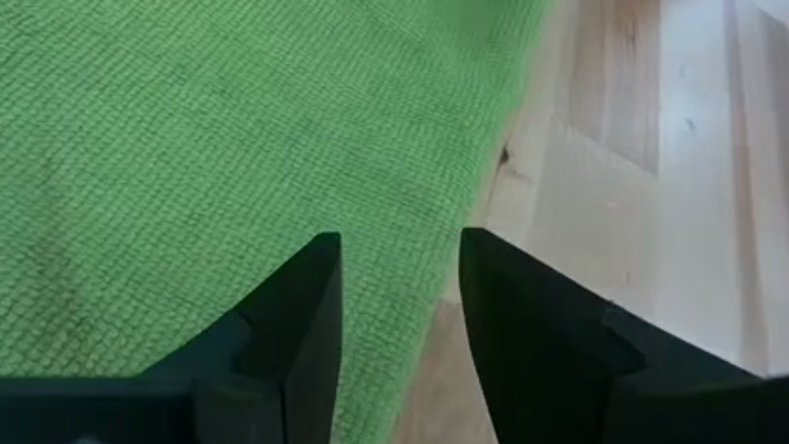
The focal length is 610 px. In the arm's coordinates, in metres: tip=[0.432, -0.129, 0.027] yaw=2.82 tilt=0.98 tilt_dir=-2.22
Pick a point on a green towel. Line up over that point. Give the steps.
Green towel: at (138, 31)
Where the gripper would land: (336, 300)
Gap right in the image: about -0.051 m
Gap up in the image: about 0.056 m
Image right, in the arm's axes = (cos(yaw), sin(yaw)) = (cos(2.82), sin(2.82)) = (-0.949, 0.316)
Image up, in the arm's axes = (-sin(yaw), cos(yaw)) = (-0.316, -0.949)
Move = gap right * image right + gap up * image up = -0.051 * (-0.949, 0.316) + 0.056 * (-0.316, -0.949) = (0.031, -0.069) m
Target = tip + move = (0.432, -0.129) + (0.031, -0.069) = (0.463, -0.198) m
Length of the move = sqrt(0.031^2 + (-0.069)^2) = 0.076 m
Lined up to begin with (within 0.02 m)? 0.076 >= 0.02, so no
